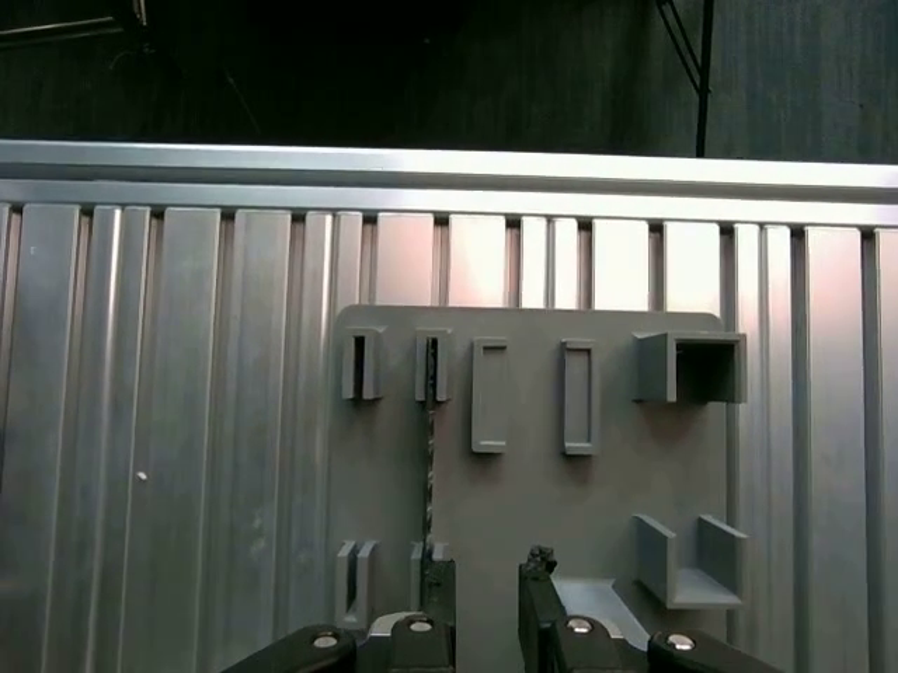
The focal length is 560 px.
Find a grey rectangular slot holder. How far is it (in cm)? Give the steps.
Position in the image: (578, 351)
Endpoints: (580, 340), (580, 454)
Size in the image = 454 - 340 = 114 px
Physical size ≈ 5.8 cm
Depth = focal length · physical size / size in the image = 560 · 5.8 / 114 = 28.5 cm
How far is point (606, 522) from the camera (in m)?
0.29
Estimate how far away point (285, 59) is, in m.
1.19
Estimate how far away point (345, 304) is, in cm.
30.2
